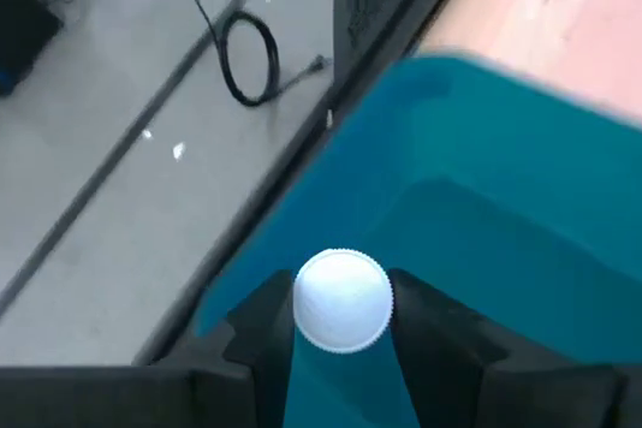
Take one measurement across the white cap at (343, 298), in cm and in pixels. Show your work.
Physical span: about 2.6 cm
Edge pixels: (343, 249), (343, 352)
Span in pixels = 352 - 249 = 103 px
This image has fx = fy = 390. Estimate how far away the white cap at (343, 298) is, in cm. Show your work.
Depth = focal length * physical span / span in pixels = 390 * 2.6 / 103 = 9.8 cm
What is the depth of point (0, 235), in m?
1.423
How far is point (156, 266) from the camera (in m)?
1.185
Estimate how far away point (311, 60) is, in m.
1.274
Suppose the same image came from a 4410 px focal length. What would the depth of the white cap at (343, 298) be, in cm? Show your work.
Depth = focal length * physical span / span in pixels = 4410 * 2.6 / 103 = 111.3 cm
